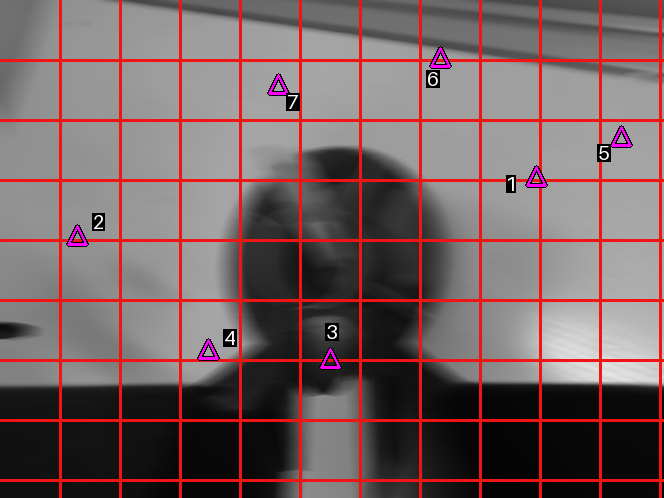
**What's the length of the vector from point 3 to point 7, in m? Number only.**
0.354

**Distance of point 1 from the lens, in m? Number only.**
0.305

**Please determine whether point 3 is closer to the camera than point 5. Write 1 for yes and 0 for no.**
1

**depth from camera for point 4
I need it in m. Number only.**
0.403

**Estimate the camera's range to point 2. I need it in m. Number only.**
0.501

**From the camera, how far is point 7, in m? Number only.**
0.408

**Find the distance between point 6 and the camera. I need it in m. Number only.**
0.345

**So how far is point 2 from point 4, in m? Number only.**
0.248

